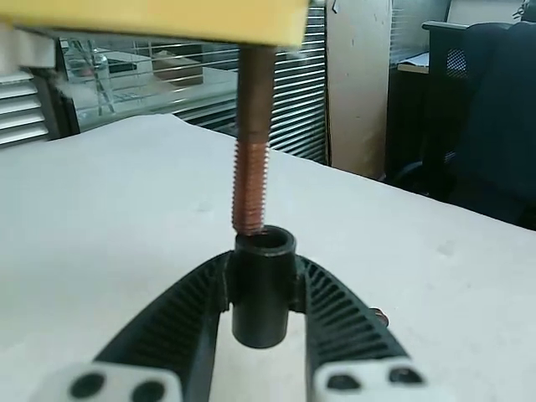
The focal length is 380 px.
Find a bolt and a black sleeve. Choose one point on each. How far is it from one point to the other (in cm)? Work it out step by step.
Bolt: pixel (249, 167), depth ≈ 12.4 cm
Black sleeve: pixel (261, 289), depth ≈ 12.5 cm
Difference across the image ≈ 4.0 cm
Depth difference = 12.5 - 12.4 = 0.1 cm
Distance = sqrt(difference across the image^2 + depth difference^2) = sqrt(4.0^2 + 0.1^2) = 4.0 cm
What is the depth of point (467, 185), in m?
0.502
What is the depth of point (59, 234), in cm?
37.7
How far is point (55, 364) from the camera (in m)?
0.248
